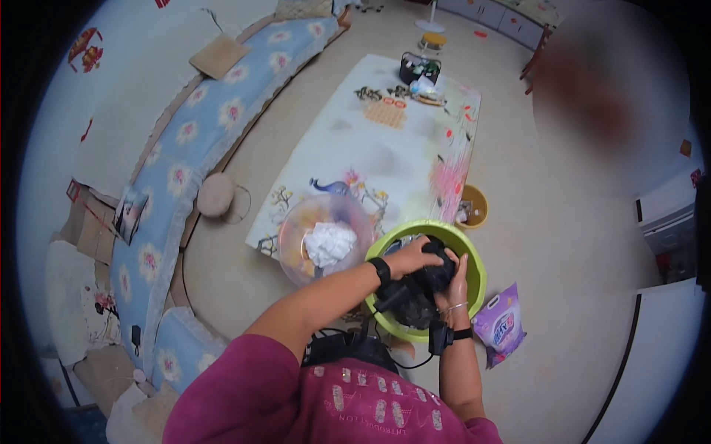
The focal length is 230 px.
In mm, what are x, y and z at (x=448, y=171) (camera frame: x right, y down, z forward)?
(383, -283, 961)

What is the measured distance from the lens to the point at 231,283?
126.7 cm

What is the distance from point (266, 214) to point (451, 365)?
0.884 m

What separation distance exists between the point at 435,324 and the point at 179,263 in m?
1.615

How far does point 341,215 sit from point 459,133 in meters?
0.737

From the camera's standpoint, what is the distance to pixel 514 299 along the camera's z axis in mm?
1106

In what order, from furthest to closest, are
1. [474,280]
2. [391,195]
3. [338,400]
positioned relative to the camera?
1. [391,195]
2. [474,280]
3. [338,400]

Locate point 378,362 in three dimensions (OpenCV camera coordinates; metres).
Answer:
(0.028, 0.259, 0.407)

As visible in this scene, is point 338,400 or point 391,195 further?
point 391,195

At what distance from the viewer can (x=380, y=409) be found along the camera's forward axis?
215 millimetres

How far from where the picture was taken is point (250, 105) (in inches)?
49.37

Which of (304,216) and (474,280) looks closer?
(474,280)

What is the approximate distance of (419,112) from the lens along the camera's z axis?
103.8 centimetres

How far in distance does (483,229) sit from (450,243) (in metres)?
0.569

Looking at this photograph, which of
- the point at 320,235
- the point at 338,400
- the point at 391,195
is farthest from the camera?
the point at 391,195

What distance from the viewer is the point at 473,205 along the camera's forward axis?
1213mm

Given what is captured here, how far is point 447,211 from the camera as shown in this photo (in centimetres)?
91.7

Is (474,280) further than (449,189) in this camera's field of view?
No

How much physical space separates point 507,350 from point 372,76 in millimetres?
1818

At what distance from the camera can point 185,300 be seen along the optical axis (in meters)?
1.141

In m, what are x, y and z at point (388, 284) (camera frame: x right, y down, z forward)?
(0.042, 0.091, 0.398)

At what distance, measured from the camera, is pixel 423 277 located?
484mm

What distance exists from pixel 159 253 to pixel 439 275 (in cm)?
146.6
